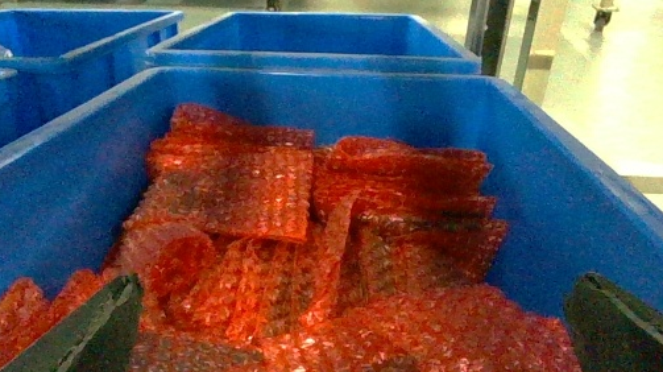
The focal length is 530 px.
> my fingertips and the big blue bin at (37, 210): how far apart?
11.0 in.
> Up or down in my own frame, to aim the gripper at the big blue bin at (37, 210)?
Down.
